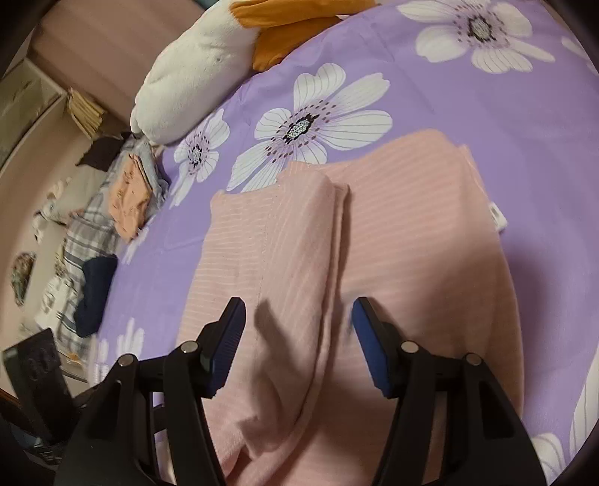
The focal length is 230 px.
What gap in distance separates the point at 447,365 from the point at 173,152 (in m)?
0.662

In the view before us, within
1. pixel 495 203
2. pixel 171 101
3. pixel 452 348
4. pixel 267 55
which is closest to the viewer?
pixel 452 348

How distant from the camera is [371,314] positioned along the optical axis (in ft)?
0.308

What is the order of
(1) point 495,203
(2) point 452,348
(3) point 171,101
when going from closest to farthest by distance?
(2) point 452,348, (1) point 495,203, (3) point 171,101

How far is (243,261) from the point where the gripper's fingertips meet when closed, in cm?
6.7

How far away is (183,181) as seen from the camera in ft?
1.534

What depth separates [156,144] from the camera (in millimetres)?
526

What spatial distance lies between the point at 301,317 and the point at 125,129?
5.995ft

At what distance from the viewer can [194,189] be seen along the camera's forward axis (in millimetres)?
396

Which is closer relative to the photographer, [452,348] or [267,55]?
[452,348]

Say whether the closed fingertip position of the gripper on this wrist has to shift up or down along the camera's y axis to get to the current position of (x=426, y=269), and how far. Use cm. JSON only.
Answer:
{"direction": "up", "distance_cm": 2.4}

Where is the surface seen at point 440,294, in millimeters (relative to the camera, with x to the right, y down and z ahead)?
(67, 24, 94)

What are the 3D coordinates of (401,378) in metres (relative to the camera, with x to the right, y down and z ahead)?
(0.034, 0.045, 0.063)

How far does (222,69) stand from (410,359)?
47.1 centimetres

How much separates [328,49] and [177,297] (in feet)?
1.340

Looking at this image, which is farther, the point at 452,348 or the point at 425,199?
the point at 425,199

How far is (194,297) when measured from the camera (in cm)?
18.8

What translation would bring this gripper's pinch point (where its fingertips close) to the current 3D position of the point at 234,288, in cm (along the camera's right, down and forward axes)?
(-5.1, -0.3, 3.6)

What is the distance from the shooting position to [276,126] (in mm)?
306

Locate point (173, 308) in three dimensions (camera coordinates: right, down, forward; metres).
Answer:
(-0.164, 0.083, 0.256)

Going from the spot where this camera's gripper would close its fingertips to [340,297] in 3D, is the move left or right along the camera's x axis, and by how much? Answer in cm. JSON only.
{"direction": "right", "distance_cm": 2.1}

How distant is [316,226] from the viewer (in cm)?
12.4

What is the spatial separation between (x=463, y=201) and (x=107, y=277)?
0.937 m

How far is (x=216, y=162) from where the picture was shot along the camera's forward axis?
38.4cm

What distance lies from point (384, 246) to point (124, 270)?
71.1 cm

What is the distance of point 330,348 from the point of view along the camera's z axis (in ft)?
0.365

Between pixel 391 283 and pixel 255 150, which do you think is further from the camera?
pixel 255 150
